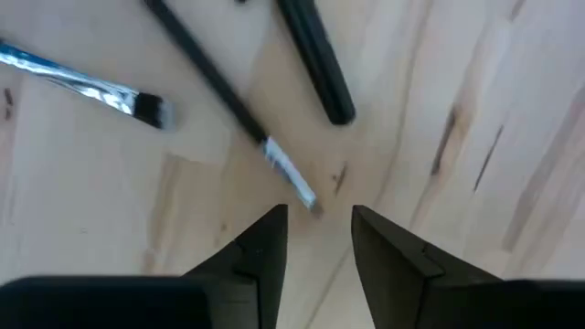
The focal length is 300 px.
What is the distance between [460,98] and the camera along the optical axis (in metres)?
0.12

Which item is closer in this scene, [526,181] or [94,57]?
[94,57]

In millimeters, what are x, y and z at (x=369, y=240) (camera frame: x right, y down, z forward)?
(22, 22, 86)

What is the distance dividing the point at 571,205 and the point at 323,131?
118 millimetres

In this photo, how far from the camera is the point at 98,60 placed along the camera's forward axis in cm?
10.0

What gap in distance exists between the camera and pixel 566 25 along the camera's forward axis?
0.12 meters

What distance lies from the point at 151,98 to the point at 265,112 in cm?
4.0

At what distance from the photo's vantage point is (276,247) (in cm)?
7.7

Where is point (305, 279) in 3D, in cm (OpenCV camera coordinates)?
(0.5, 4.7, 12.4)

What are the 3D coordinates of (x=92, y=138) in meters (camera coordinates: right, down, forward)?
(-0.071, -0.010, 0.105)

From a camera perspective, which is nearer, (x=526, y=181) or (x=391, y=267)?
(x=391, y=267)

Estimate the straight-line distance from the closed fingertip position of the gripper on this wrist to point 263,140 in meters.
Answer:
0.04

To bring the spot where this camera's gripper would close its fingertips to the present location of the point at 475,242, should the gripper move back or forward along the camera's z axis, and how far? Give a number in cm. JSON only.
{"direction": "forward", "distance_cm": 2.0}

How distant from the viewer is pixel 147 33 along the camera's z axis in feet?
0.33

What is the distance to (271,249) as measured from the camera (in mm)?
72

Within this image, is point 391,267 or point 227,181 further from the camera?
point 227,181

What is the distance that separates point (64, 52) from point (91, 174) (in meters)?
0.04

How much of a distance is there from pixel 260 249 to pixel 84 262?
8.6cm

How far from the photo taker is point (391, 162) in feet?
0.39

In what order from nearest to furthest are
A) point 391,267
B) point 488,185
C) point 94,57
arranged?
point 391,267 → point 94,57 → point 488,185

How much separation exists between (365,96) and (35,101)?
0.12 meters

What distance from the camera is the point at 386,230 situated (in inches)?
3.24

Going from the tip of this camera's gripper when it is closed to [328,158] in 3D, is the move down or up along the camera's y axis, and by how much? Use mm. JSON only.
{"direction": "up", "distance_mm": 22}

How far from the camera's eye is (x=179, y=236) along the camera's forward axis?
11.5 centimetres

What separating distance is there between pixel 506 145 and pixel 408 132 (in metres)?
0.04

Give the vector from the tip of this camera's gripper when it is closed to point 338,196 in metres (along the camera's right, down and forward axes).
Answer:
(0.008, -0.007, 0.009)

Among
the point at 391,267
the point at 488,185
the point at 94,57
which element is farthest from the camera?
the point at 488,185
